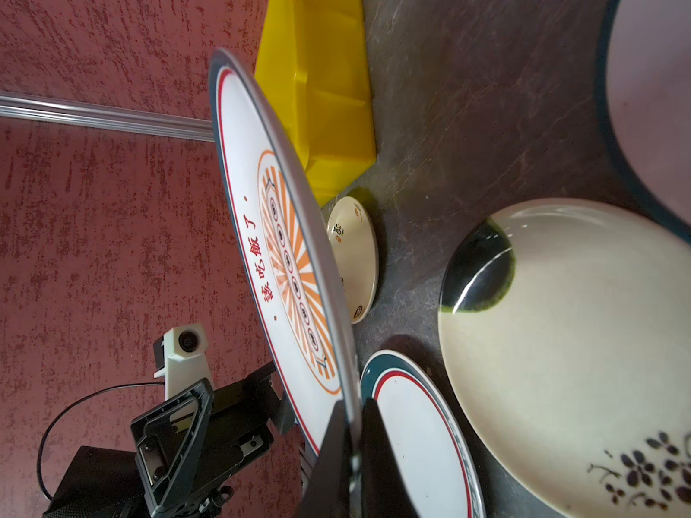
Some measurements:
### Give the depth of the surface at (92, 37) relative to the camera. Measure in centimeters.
Roughly 48.6 cm from the viewpoint.

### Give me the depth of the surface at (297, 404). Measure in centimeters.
Somewhere near 18.7 cm.

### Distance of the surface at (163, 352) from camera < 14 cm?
nope

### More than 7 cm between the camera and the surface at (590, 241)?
yep

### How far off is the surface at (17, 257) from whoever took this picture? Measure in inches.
22.0 in from the camera.

